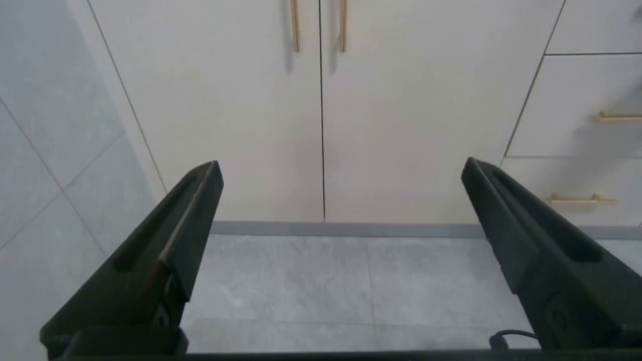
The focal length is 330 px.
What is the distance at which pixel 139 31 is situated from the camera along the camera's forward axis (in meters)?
0.562

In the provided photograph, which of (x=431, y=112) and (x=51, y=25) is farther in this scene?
(x=431, y=112)

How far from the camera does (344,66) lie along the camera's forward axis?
605mm

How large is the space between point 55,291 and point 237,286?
40.3 centimetres

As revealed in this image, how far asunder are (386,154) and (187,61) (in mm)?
448

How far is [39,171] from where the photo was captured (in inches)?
18.72

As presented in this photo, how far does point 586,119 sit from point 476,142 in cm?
22.3

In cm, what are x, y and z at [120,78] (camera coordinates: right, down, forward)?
(-37.4, -20.7, 61.4)

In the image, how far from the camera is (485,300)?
81.6 cm

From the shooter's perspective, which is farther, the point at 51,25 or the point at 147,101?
the point at 147,101

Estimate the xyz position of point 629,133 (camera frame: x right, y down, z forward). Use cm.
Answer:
(67.7, -11.8, 69.5)

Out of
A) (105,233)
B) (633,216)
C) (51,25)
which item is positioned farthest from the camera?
(633,216)

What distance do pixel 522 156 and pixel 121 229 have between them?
0.882 metres

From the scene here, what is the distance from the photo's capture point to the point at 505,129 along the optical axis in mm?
688

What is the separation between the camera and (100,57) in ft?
1.925

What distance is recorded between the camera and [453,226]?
3.063ft

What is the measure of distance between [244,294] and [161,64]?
0.556 meters

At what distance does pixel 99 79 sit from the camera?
1.982ft

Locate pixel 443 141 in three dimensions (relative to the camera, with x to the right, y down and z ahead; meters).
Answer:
(0.274, -0.100, 0.710)

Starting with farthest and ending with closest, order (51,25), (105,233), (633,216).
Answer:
1. (633,216)
2. (105,233)
3. (51,25)

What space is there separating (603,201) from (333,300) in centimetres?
72.1

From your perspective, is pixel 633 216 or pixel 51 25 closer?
pixel 51 25

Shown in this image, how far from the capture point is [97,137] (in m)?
0.599
